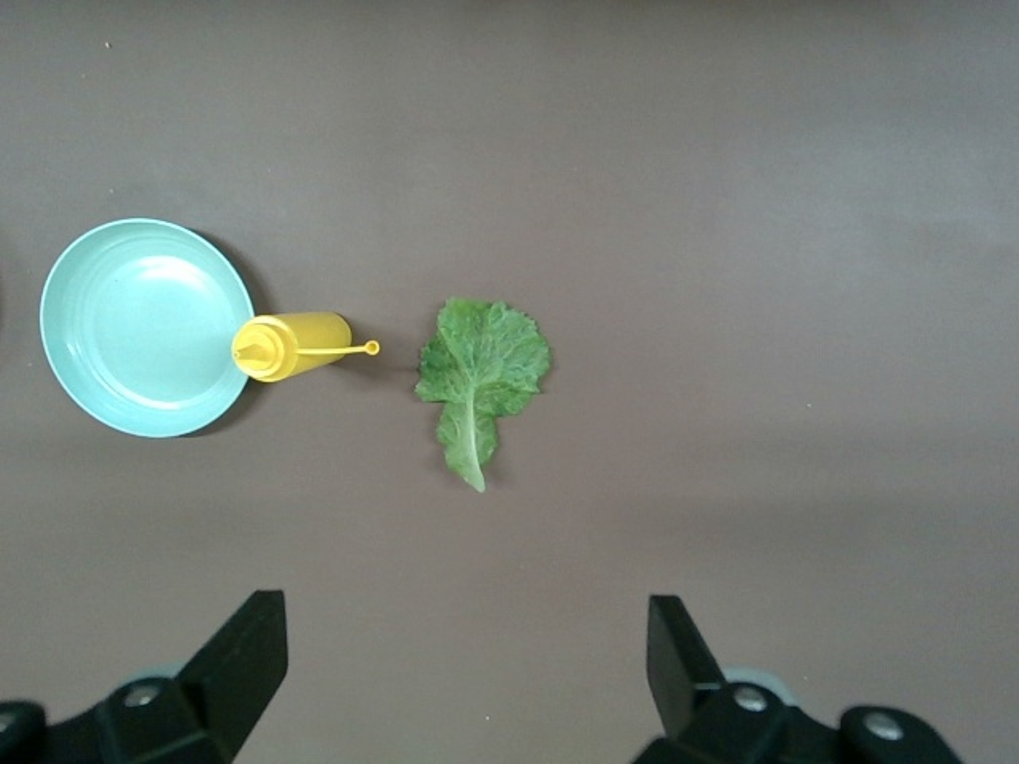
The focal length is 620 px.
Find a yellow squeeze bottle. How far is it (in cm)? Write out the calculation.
Position in the image: (281, 346)
Edge pixels: (296, 313), (311, 369)
Size in the image = sqrt((311 - 296)^2 + (369 - 313)^2) = 58 px
True size ≈ 4.4 cm
Distance from the camera = focal length * true size / size in the image = 620 * 4.4 / 58 = 47.0 cm
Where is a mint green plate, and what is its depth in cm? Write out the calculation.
Position in the image: (144, 309)
Edge pixels: (134, 433), (155, 220)
Size in the image = sqrt((155 - 134)^2 + (433 - 220)^2) = 214 px
True size ≈ 19.8 cm
Distance from the camera = focal length * true size / size in the image = 620 * 19.8 / 214 = 57.4 cm
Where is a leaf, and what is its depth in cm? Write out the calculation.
Position in the image: (486, 358)
Edge pixels: (440, 442), (512, 309)
Size in the image = sqrt((512 - 440)^2 + (442 - 309)^2) = 151 px
True size ≈ 14.1 cm
Distance from the camera = focal length * true size / size in the image = 620 * 14.1 / 151 = 57.9 cm
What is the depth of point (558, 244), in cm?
56.1
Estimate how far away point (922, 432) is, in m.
0.578
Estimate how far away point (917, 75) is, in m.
0.532
